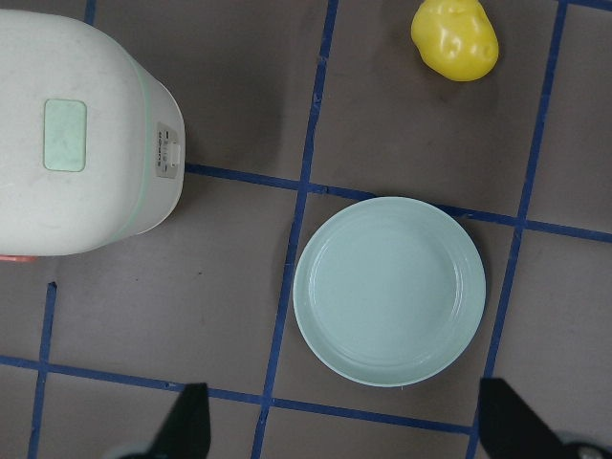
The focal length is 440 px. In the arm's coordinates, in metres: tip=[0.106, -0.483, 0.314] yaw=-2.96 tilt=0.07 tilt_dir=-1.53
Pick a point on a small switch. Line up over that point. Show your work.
Small switch: pixel (172, 150)
Going straight down, the gripper lands at: (318, 276)
Offset right in the image: about -0.128 m
Offset up in the image: about 0.122 m
Image right, in the arm's axes = (cos(yaw), sin(yaw)) = (cos(-2.96), sin(-2.96)) = (-0.984, -0.181)
Image up, in the arm's axes = (-sin(yaw), cos(yaw)) = (0.181, -0.984)
Move = offset right * image right + offset up * image up = -0.128 * (-0.984, -0.181) + 0.122 * (0.181, -0.984) = (0.148, -0.097) m
Target = tip + move = (0.106, -0.483) + (0.148, -0.097) = (0.254, -0.580) m
Length of the move = sqrt(0.148^2 + (-0.097)^2) = 0.177 m
Lined up before the move (within 0.02 m)? 0.177 >= 0.02, so no
